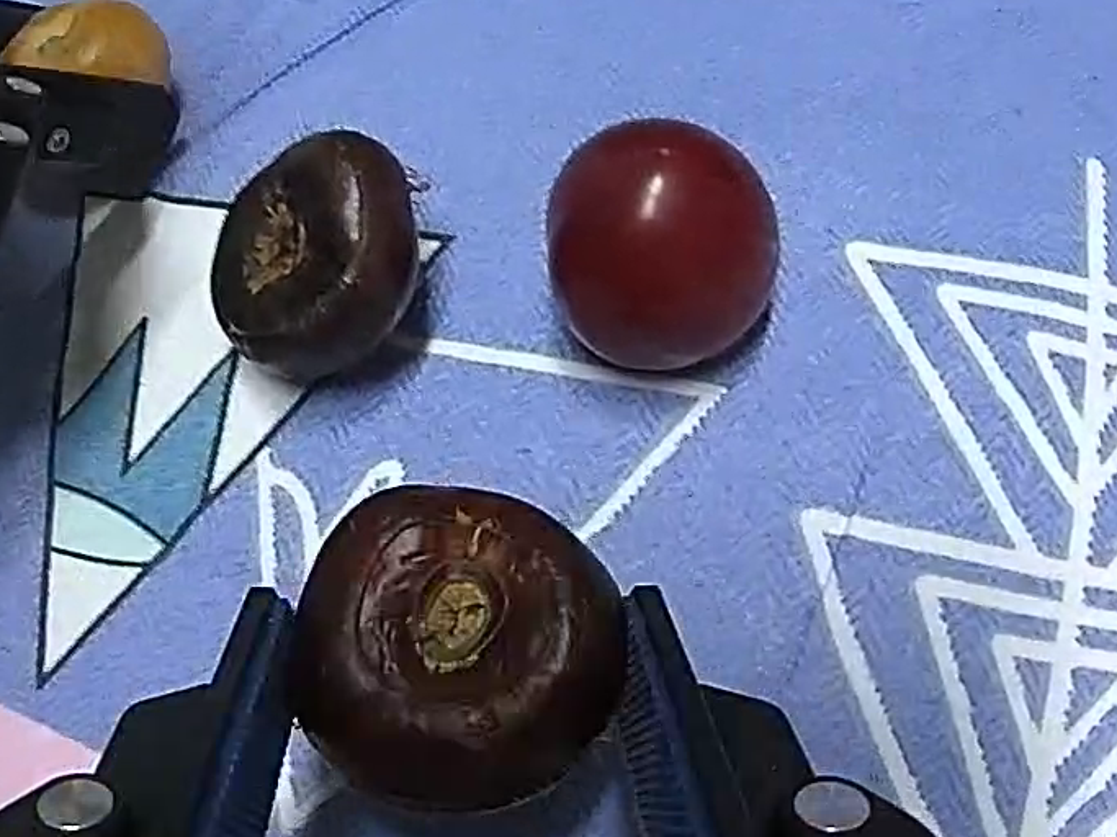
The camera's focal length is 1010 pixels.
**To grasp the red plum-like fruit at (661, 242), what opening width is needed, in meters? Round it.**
The real-world width of the red plum-like fruit at (661, 242) is close to 0.04 m.

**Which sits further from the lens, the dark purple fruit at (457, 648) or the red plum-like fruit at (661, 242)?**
Looking at the red plum-like fruit at (661, 242) and the dark purple fruit at (457, 648), the one further back is the red plum-like fruit.

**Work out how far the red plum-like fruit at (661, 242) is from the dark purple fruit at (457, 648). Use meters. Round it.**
distance from the red plum-like fruit at (661, 242) to the dark purple fruit at (457, 648) is roughly 0.07 m

